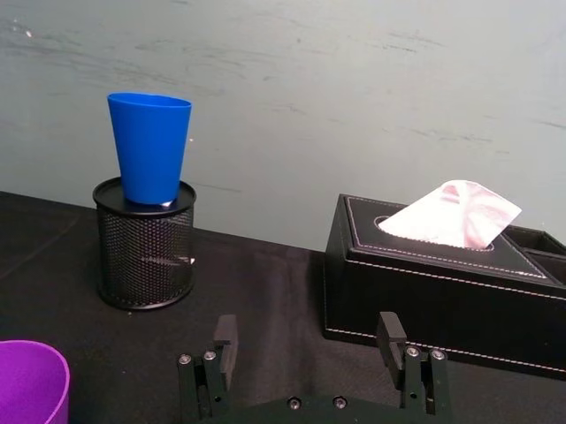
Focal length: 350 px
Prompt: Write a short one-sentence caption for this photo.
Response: A robot gripper faces a dark table with cups and a few desk items on it.

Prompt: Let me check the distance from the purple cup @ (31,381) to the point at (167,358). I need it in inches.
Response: Approximately 3.7 in.

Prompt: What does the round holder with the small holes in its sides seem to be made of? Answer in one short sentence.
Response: It seems to be made of black metal mesh.

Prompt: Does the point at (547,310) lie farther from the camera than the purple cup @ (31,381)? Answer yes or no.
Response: Yes

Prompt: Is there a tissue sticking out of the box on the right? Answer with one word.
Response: Yes

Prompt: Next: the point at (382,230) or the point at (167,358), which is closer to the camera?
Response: The point at (167,358) is closer.

